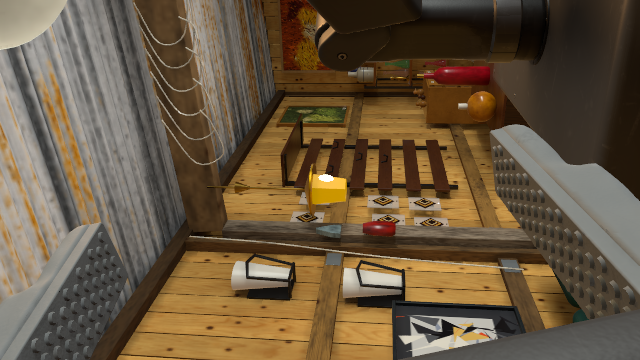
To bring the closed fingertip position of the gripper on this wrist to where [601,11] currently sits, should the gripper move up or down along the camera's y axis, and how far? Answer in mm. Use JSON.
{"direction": "up", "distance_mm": 114}

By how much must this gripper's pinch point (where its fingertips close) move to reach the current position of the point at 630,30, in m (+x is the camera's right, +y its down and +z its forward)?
(0.185, -0.094, 0.153)

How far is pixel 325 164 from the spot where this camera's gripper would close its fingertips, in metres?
4.073

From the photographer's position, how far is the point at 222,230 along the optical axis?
305.7 cm

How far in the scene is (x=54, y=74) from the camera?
7.043 ft

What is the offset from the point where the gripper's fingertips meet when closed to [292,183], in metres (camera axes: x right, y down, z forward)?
(-0.190, 0.017, 3.618)

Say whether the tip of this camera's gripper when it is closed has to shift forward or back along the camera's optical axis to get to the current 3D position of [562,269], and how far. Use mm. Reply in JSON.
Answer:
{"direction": "back", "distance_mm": 41}

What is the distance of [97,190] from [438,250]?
1761 millimetres

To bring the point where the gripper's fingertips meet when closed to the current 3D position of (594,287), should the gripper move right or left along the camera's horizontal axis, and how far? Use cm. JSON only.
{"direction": "right", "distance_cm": 5.7}

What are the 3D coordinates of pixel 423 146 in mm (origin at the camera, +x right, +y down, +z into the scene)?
(851, -276, 4357)

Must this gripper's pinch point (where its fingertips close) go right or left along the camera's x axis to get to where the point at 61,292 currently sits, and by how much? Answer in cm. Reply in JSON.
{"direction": "left", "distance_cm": 5.5}

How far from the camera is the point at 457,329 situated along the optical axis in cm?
231.3

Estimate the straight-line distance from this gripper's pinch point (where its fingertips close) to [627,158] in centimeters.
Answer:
27.3

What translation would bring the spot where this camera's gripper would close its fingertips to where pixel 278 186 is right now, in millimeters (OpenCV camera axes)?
(-297, 40, 3714)

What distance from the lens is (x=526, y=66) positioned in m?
0.508

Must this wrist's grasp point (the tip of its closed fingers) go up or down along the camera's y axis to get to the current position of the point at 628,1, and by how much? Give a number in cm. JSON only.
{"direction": "up", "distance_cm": 10.9}

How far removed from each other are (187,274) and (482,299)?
5.054 feet

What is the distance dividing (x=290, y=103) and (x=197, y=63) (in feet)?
7.073

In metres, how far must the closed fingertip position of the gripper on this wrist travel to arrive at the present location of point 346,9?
0.302

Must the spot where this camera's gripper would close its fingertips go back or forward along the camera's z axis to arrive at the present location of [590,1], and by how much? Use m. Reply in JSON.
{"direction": "forward", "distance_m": 0.202}
